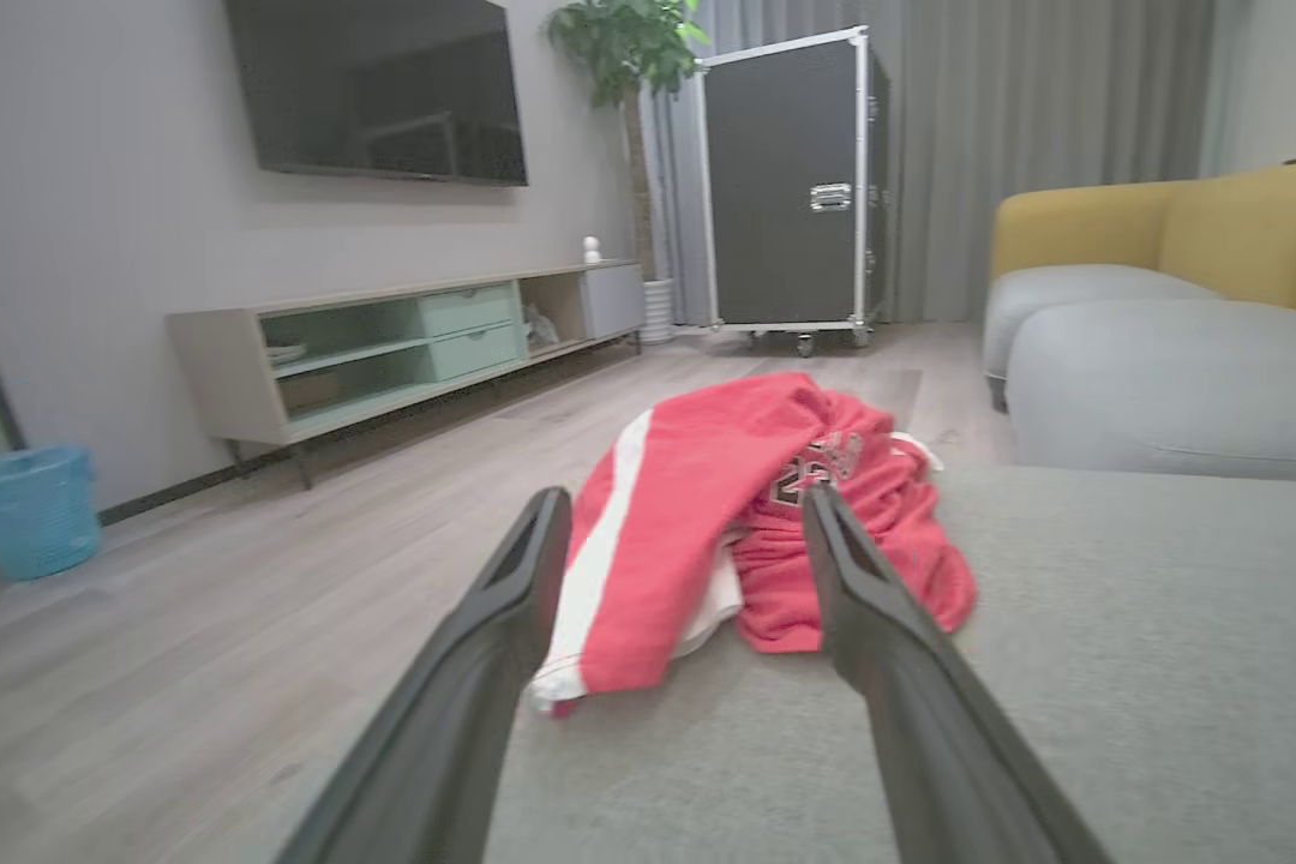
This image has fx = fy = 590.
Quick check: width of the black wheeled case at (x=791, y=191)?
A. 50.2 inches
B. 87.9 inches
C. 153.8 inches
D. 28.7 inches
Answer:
D
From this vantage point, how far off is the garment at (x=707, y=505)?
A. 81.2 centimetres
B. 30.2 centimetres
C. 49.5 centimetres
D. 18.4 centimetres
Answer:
B
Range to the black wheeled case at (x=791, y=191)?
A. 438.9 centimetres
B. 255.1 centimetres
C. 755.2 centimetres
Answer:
B
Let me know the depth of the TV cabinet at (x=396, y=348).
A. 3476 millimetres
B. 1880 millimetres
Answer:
B
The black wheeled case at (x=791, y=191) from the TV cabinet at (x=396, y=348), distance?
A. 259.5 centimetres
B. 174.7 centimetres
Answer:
B
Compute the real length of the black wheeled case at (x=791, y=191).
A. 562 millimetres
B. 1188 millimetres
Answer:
B
